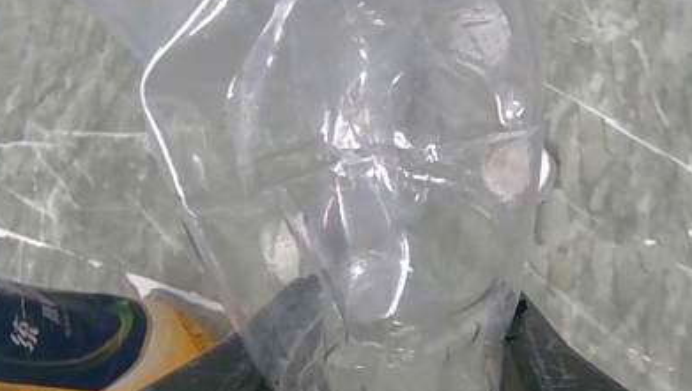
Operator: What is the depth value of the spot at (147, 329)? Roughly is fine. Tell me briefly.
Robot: Depth: 13in.
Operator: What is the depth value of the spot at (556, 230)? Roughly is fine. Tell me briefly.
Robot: Depth: 13in.
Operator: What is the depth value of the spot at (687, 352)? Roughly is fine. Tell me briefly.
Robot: Depth: 12in.
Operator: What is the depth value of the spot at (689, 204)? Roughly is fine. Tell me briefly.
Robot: Depth: 12in.
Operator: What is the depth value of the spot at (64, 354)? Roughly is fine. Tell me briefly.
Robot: Depth: 12in.
